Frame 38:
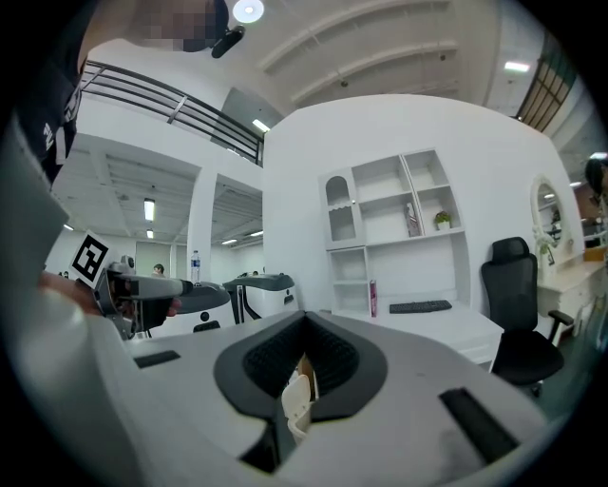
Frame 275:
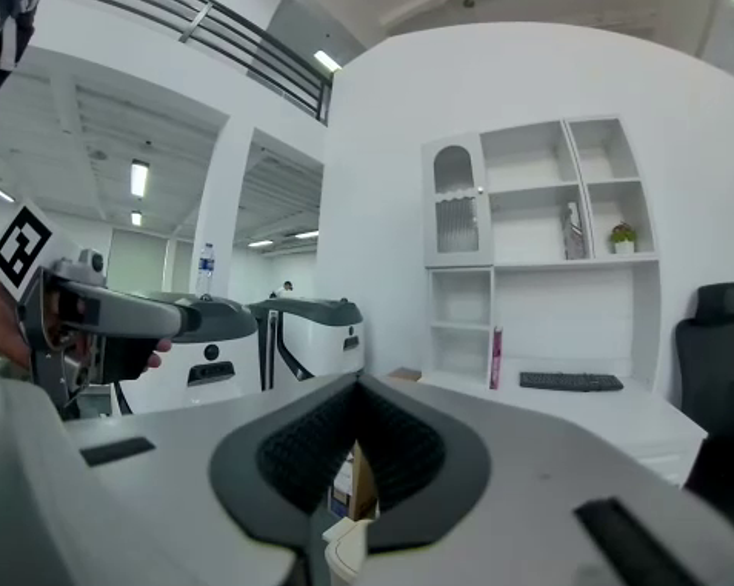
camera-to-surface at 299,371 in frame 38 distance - 2.6 feet.
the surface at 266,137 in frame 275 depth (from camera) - 5.3 feet.
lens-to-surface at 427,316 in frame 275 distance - 3.6 feet.
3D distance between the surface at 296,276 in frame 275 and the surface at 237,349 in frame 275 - 15.3 feet.
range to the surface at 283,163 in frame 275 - 7.8 feet.
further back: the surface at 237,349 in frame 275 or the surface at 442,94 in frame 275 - The surface at 442,94 in frame 275.
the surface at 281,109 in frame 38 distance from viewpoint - 11.2 feet.
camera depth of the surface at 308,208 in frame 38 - 5.5 feet.
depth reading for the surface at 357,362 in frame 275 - 4.8 feet.
